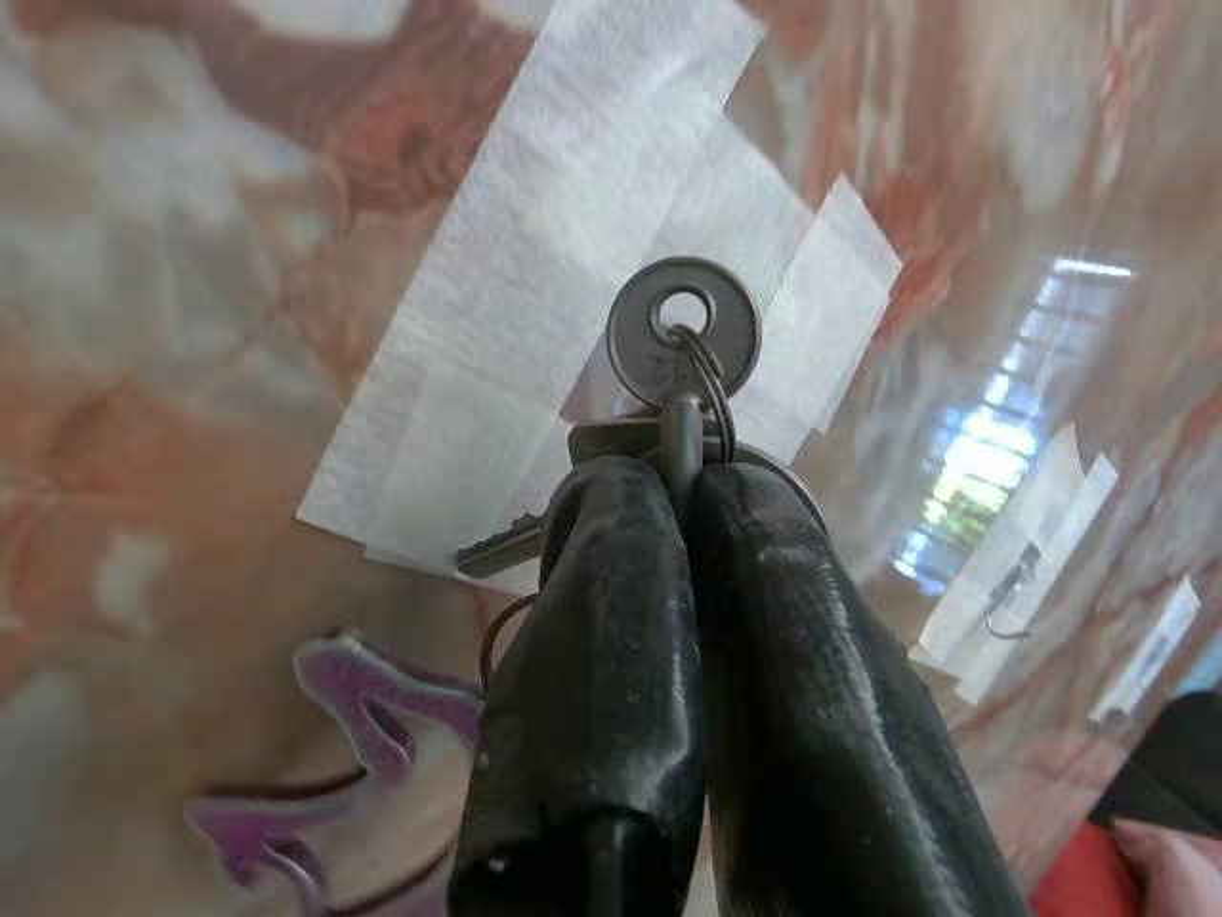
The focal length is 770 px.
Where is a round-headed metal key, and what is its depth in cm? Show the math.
Pixel: (652, 362)
Edges: (608, 340), (759, 318)
Size in pixels = √((759 − 608)² + (340 − 318)²) = 153 px
Real size ≈ 2.6 cm
Depth = focal length × real size / size in pixels = 770 × 2.6 / 153 = 13.1 cm
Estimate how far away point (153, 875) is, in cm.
12.4
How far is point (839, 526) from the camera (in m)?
0.20
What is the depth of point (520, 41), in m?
0.10
